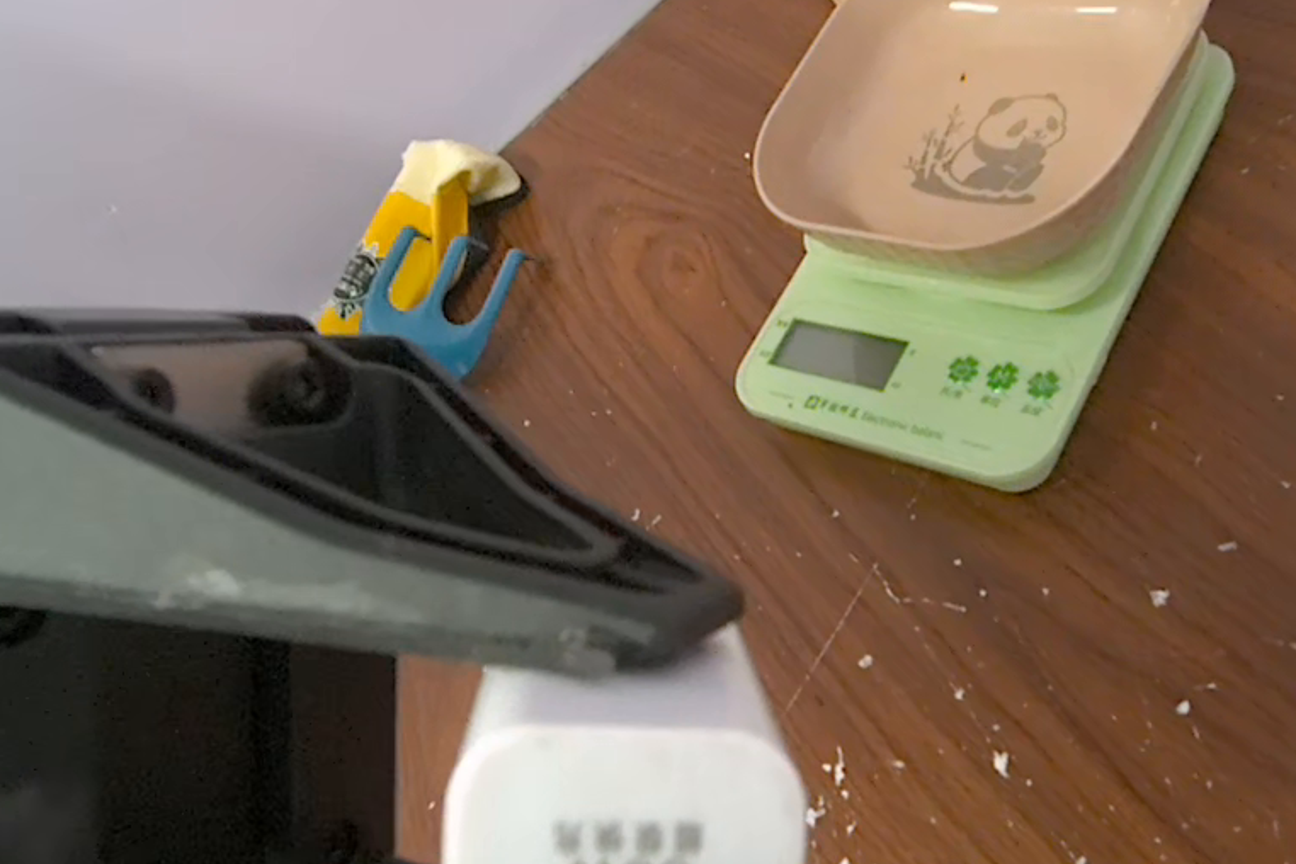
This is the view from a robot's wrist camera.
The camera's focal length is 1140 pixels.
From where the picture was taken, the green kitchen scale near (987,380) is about 38.4 centimeters away.
